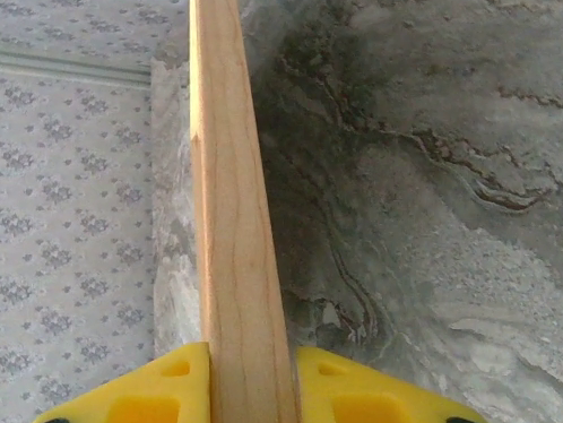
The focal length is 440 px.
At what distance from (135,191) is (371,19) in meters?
0.654

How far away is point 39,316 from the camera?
741 millimetres

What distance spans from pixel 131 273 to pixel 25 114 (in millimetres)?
347

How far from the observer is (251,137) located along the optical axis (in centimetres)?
11.1

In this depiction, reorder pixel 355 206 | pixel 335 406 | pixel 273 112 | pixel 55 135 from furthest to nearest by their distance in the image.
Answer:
pixel 55 135
pixel 273 112
pixel 355 206
pixel 335 406

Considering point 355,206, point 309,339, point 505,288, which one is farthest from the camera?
point 309,339

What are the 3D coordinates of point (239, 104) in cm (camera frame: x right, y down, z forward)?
(-1.1, -2.9, 11.8)

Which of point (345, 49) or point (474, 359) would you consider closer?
point (474, 359)

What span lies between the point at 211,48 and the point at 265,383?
9.7 centimetres

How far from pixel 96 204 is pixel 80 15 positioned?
330mm

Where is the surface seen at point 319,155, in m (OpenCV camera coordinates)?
(0.030, -0.045, 0.356)

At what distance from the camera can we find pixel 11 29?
68.6cm

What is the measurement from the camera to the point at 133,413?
0.071 metres

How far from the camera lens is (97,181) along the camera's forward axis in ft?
2.672

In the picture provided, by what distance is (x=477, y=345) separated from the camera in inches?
9.34

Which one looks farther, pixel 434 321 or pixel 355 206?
pixel 355 206

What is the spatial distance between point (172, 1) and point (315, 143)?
0.428m

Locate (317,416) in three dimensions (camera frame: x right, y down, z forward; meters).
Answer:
(0.005, 0.030, 0.065)

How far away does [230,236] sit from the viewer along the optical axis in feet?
0.316

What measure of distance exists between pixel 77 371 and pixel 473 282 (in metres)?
0.740

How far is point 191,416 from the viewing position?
0.212 ft

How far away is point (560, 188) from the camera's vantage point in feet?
0.663

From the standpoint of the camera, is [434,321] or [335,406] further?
[434,321]
